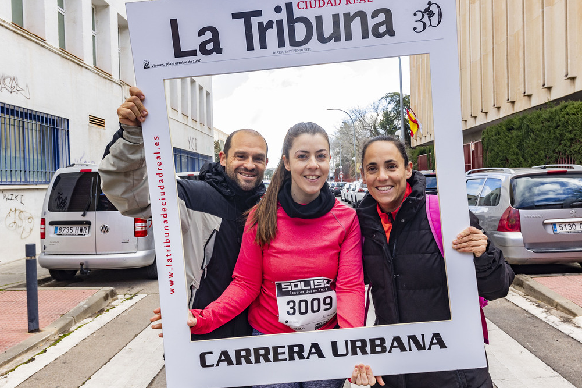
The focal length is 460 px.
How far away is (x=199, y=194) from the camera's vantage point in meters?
1.93

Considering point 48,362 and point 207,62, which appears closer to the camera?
point 207,62

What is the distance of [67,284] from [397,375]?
727cm

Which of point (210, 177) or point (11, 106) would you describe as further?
point (11, 106)

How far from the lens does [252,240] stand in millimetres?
1830

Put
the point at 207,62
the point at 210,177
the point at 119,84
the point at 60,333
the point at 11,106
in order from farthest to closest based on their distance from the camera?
the point at 119,84 → the point at 11,106 → the point at 60,333 → the point at 210,177 → the point at 207,62

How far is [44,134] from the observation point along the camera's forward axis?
1151cm

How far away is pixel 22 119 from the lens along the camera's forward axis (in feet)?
34.8

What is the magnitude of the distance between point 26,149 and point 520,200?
10.4m

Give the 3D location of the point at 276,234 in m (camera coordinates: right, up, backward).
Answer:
(-0.06, -0.16, -1.80)

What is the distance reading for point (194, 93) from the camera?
1.89 m

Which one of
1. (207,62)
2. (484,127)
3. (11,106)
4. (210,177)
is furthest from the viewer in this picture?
(484,127)

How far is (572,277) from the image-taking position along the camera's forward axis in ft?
22.2

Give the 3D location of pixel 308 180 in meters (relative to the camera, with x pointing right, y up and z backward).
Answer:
(0.07, 0.05, -1.82)

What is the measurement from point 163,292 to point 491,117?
2291 centimetres

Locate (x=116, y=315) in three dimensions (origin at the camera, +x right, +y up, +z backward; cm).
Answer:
(-220, -153, -587)

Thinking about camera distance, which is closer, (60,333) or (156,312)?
(156,312)

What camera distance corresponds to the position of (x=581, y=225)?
6.48m

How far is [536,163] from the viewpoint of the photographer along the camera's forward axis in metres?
17.1

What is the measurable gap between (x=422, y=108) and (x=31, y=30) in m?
12.4

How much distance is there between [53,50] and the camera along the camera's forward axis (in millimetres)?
11708

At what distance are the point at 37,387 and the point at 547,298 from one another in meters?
5.63

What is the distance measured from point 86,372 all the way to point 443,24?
13.2ft
